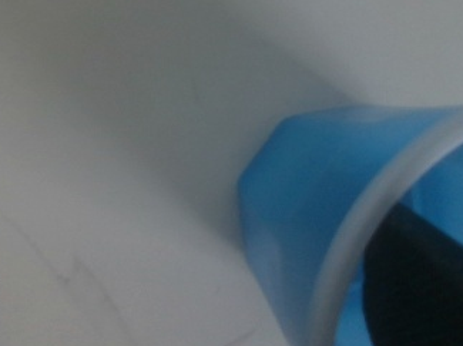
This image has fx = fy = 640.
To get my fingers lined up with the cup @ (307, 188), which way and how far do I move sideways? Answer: 1.1in to the right, more or less.
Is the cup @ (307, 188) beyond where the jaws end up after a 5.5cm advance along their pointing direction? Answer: no
